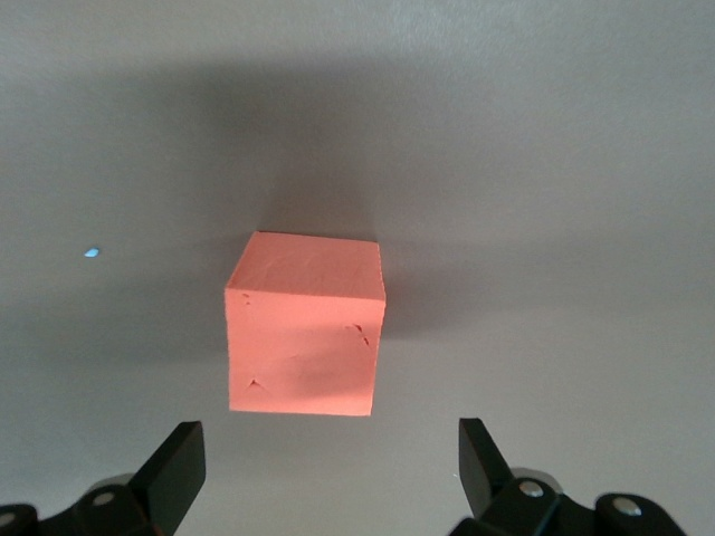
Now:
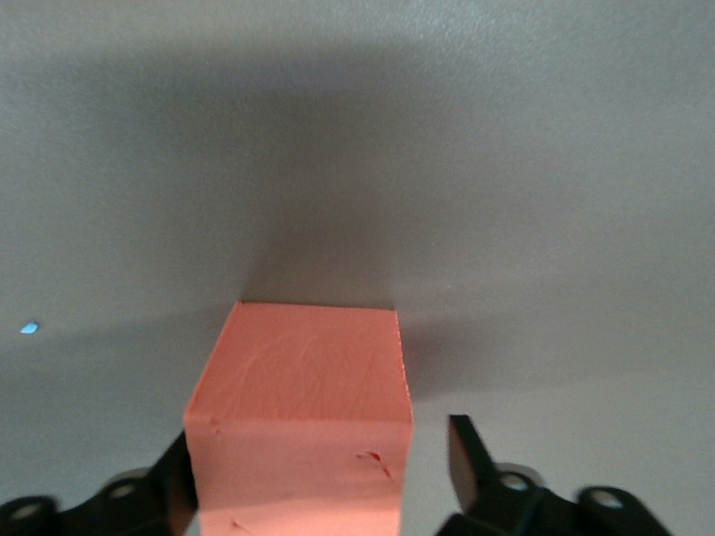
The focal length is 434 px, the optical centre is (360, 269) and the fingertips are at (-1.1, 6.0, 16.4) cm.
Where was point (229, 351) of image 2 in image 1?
[253, 260]
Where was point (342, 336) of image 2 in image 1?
[336, 256]
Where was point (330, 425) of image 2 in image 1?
[328, 301]
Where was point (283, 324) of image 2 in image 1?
[292, 245]
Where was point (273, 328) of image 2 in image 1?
[284, 247]
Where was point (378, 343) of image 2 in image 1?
[363, 259]
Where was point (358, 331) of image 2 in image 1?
[348, 252]
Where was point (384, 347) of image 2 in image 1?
[368, 262]
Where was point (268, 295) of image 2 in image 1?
[280, 227]
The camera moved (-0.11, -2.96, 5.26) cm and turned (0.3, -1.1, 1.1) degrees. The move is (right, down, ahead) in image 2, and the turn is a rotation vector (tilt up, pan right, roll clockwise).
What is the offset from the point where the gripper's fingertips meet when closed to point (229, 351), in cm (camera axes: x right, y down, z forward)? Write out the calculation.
In image 1: (253, 260)
Lens distortion: small
Without the rotation = (253, 260) rotated by (-0.3, 1.1, -1.1) degrees = (262, 264)
Shift in y = 264 − 351 = -87 px
Pixels from centre = 264 − 269 = -5 px
Depth = (focal length × move down − pixels from centre × move ahead) / shift = (434 × (-2.96) − (-5) × 5.26) / (-87) = (-1284.64 − (-26.3)) / (-87) = -1258.34 / (-87) = 14.5 cm
Right of the camera = (x − centre x) × depth / focal length = (229 − 360) × 14.5 / 434 = -4.4 cm
Down from the camera = (y − centre y) × depth / focal length = (351 − 269) × 14.5 / 434 = 2.7 cm
From the fingertips = (right, down, depth) − fingertips = (-4.4, 2.7, 14.5) − (-1.1, 6.0, 16.4) = (-3.3, -3.3, -1.9) cm
Between the fingers? no
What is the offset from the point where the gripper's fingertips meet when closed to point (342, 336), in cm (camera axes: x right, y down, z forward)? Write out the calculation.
In image 1: (336, 256)
Lens distortion: small
Without the rotation = (336, 256) rotated by (-0.3, 1.1, -1.1) degrees = (344, 259)
Shift in y = 259 − 336 = -77 px
Pixels from centre = 259 − 269 = -10 px
Depth = (focal length × move down − pixels from centre × move ahead) / shift = (434 × (-2.96) − (-10) × 5.26) / (-77) = (-1284.64 − (-52.6)) / (-77) = -1232.04 / (-77) = 16.0 cm
Right of the camera = (x − centre x) × depth / focal length = (342 − 360) × 16.0 / 434 = -0.7 cm
Down from the camera = (y − centre y) × depth / focal length = (336 − 269) × 16.0 / 434 = 2.5 cm
From the fingertips = (right, down, depth) − fingertips = (-0.7, 2.5, 16.0) − (-1.1, 6.0, 16.4) = (0.4, -3.5, -0.4) cm
Between the fingers? no
